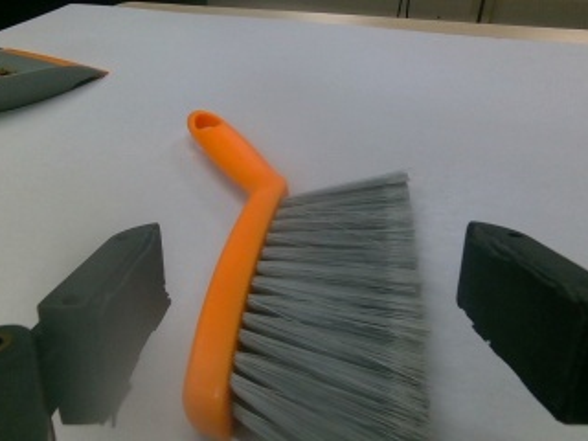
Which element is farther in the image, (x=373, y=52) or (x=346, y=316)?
(x=373, y=52)

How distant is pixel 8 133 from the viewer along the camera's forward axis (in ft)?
0.964

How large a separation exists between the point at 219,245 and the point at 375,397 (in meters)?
0.099

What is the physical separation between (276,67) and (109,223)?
0.211 m

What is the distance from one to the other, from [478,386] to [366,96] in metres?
0.215

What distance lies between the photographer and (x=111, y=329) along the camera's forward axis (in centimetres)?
6.7

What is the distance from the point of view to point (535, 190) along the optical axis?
20.6cm

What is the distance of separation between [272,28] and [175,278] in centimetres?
34.0

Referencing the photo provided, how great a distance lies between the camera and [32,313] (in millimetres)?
165

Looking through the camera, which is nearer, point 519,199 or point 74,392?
point 74,392

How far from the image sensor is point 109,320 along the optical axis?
0.219 ft

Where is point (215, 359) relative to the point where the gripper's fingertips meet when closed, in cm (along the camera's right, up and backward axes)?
(-2.9, -3.8, -1.5)

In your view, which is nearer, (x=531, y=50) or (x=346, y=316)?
(x=346, y=316)

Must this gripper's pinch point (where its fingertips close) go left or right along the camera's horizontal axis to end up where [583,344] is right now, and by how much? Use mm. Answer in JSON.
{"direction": "right", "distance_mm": 43}

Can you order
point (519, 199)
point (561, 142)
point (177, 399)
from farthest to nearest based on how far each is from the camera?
1. point (561, 142)
2. point (519, 199)
3. point (177, 399)

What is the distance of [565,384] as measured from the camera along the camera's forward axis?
0.068m

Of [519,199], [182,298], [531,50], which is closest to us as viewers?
[182,298]

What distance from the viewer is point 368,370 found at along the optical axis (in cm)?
13.0

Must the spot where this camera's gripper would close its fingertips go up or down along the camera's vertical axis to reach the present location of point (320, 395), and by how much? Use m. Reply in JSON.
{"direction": "down", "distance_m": 0.049}

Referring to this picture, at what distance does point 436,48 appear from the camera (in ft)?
1.148

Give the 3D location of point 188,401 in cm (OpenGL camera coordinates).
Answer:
(-3.3, -5.6, -12.2)

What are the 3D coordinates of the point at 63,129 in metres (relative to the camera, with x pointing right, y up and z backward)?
(-0.173, 0.068, -0.290)

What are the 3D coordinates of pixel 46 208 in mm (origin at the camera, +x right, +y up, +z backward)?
(-140, 7, -219)

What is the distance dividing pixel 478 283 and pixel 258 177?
140 millimetres

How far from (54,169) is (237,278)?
0.174 metres

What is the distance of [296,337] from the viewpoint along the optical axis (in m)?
0.138

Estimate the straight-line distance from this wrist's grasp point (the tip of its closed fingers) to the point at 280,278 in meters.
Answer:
0.048
